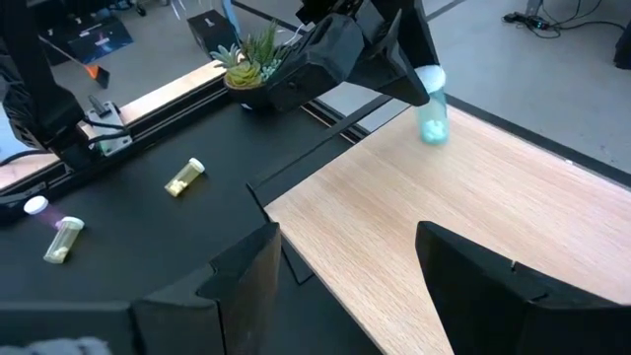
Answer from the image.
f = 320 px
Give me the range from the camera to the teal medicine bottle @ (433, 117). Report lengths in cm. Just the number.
25.1
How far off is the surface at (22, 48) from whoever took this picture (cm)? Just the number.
37.5
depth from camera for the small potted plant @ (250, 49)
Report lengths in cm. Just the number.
56.1
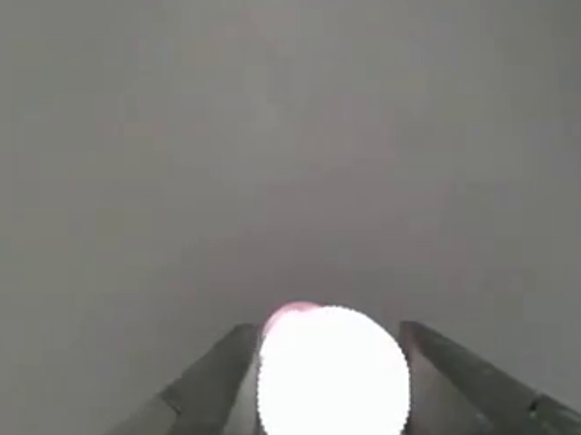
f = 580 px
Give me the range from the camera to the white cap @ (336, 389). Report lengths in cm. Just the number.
9.7
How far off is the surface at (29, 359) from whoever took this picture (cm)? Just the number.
15.5
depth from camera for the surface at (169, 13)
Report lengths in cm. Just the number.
16.8
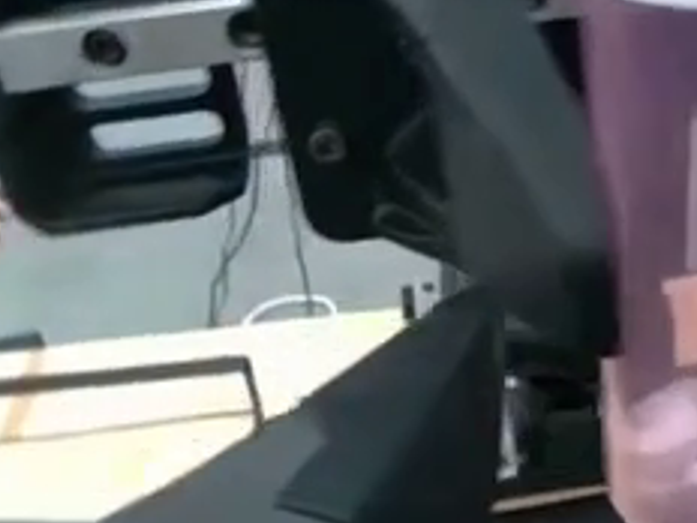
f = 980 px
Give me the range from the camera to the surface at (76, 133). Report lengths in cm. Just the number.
16.8
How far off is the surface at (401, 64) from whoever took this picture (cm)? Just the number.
13.7
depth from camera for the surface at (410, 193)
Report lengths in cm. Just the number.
14.3
